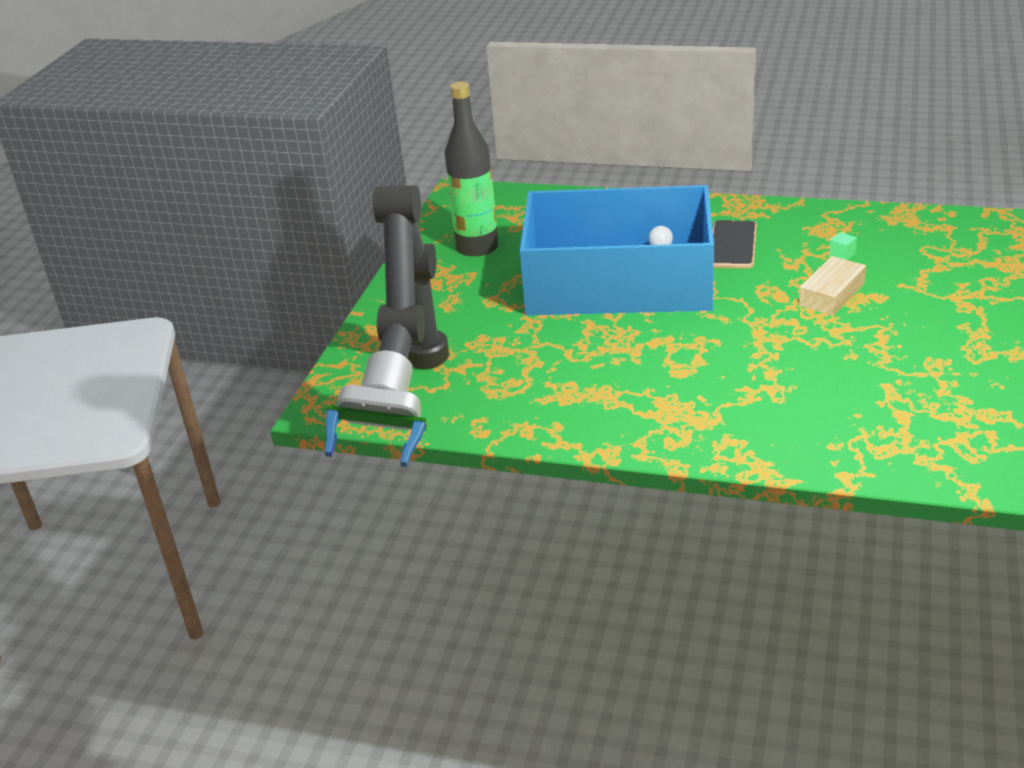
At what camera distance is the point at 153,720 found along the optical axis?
7.287 feet

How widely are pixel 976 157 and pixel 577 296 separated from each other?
7.122ft

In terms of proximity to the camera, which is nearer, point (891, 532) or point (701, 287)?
point (701, 287)

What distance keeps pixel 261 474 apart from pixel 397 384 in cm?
119.1

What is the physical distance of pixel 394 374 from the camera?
5.440 ft

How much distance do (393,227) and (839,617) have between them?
1.14 meters

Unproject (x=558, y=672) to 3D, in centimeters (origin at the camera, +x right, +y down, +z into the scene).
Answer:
(8.3, 51.2, 223.6)

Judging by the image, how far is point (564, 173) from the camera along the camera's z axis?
3.83 m

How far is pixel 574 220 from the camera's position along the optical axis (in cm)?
214.9

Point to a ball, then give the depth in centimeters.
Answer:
(660, 236), 208.3 centimeters

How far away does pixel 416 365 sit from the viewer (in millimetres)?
1933

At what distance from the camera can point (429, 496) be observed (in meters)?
2.65

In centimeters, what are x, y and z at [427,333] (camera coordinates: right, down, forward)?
(-12.8, -7.7, 191.3)

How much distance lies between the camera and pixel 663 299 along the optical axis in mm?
2001

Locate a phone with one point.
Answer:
[734, 243]

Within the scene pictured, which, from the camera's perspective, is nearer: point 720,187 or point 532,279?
point 532,279

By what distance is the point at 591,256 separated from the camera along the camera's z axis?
1.97 m

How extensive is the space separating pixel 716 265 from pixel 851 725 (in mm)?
798

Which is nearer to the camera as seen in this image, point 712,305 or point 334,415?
point 334,415
